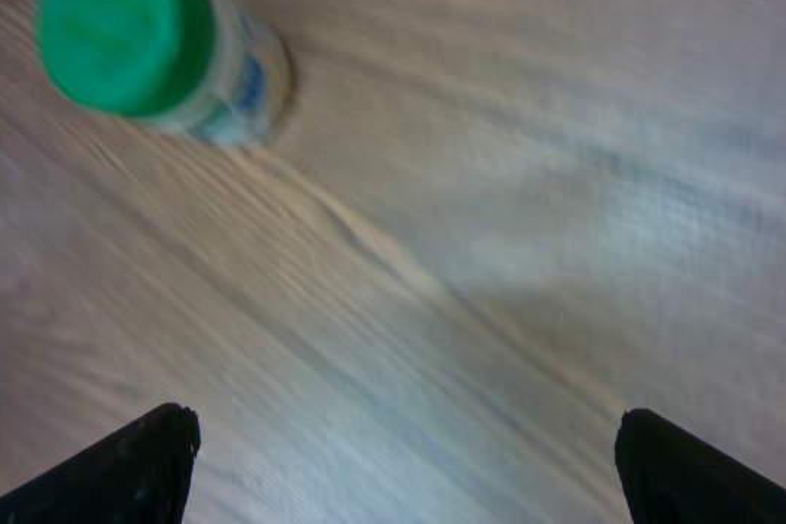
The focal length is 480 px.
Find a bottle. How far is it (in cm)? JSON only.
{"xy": [157, 58], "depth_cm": 17.2}
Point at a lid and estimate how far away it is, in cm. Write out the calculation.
Position in the image: (123, 42)
Edges: (42, 54), (210, 54)
Size in the image = 210 - 42 = 168 px
Real size: about 6.4 cm
Distance from the camera = focal length * real size / size in the image = 480 * 6.4 / 168 = 18.3 cm
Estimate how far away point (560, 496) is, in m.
0.218
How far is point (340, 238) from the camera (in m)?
0.244
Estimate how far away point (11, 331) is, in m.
0.315
